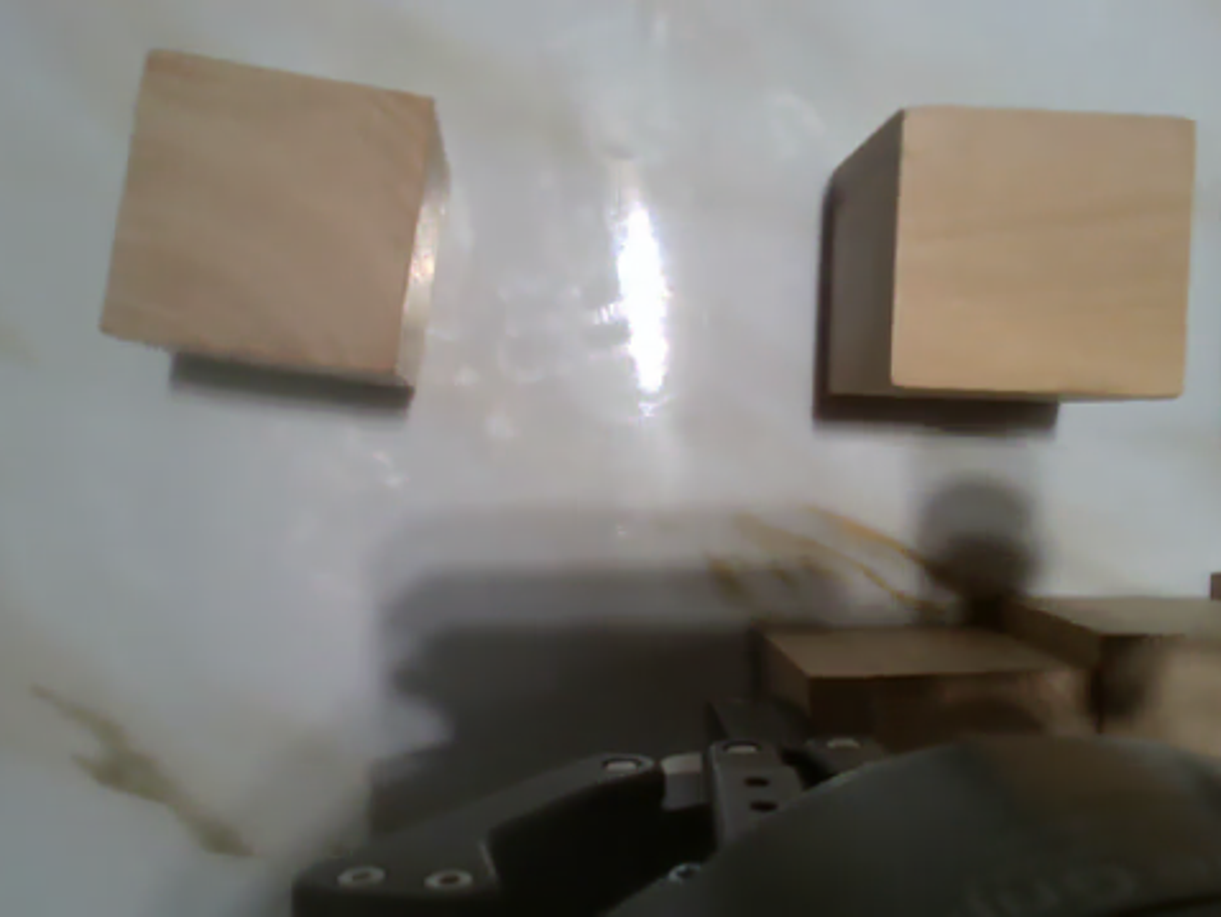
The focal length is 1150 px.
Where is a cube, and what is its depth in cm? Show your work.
Location: (1010, 210)
Opposite edges: (1008, 397), (1014, 111)
Size in pixels = √((1014 - 1008)² + (397 - 111)²) = 286 px
Physical size ≈ 4.8 cm
Distance = focal length · physical size / size in pixels = 1150 · 4.8 / 286 = 19.3 cm
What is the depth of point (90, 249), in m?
0.244
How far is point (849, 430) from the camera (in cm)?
24.6
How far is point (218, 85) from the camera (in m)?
0.193
